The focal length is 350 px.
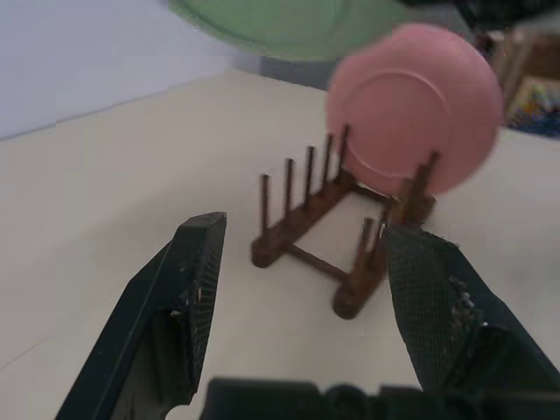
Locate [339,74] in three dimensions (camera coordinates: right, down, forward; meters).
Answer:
(0.059, -0.136, 0.342)

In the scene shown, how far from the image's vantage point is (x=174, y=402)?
0.070m

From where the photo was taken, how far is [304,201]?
0.366m

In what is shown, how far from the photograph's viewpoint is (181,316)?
0.205 ft

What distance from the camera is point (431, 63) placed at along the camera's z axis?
0.293 m

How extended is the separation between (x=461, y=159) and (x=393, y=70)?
10.2cm

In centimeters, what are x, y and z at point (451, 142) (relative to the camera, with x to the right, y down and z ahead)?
(15.6, -6.3, 31.3)

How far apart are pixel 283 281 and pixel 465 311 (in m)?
0.251

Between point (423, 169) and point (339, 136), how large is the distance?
0.098 meters

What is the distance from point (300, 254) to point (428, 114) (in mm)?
173

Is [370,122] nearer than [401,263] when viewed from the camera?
No

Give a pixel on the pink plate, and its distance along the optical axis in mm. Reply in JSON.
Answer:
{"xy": [411, 104], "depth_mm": 316}

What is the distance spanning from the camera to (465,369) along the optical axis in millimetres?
65

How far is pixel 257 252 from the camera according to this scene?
0.312 meters

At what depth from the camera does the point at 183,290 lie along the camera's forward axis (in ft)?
0.212

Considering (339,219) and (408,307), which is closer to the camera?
(408,307)

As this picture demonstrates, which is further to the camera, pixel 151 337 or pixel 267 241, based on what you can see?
pixel 267 241

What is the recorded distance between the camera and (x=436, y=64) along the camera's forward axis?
292mm
